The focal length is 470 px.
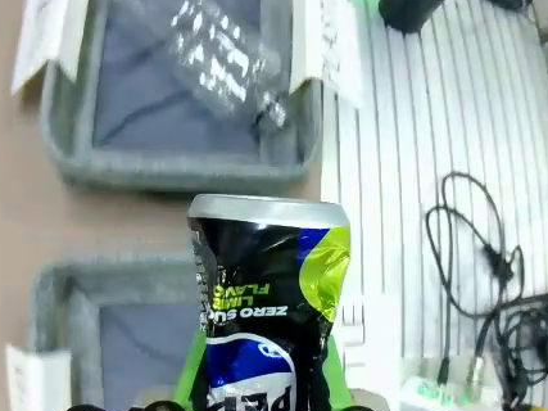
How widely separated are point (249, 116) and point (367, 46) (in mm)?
330

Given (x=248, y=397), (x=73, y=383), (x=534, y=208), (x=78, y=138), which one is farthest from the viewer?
(x=534, y=208)

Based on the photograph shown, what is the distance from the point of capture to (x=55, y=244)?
401 mm

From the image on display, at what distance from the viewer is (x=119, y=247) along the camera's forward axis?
41.3 centimetres

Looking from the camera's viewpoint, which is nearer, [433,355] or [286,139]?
[286,139]

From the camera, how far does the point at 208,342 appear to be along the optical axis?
0.125 meters

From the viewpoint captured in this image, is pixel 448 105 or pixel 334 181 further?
pixel 448 105

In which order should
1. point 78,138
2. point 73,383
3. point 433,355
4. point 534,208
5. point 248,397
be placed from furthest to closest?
point 534,208, point 433,355, point 78,138, point 73,383, point 248,397

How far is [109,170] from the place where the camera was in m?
0.336

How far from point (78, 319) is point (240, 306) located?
31.5 cm

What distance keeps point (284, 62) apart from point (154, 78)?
0.130 meters

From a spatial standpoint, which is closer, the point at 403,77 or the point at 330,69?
the point at 330,69

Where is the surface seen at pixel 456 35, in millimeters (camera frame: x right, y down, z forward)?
(316, -295, 728)

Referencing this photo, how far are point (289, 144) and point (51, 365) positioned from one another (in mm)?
277

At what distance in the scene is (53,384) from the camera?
0.308m

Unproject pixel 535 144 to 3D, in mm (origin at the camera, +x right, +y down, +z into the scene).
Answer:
(450, -112, 711)

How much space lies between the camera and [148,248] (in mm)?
417

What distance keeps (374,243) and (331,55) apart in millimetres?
280

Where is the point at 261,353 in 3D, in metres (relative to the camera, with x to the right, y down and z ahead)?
(-0.003, 0.041, 0.124)

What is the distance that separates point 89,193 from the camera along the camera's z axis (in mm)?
417

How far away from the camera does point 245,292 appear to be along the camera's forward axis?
0.398 feet

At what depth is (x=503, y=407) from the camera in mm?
567

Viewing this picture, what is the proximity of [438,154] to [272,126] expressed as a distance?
1.062ft
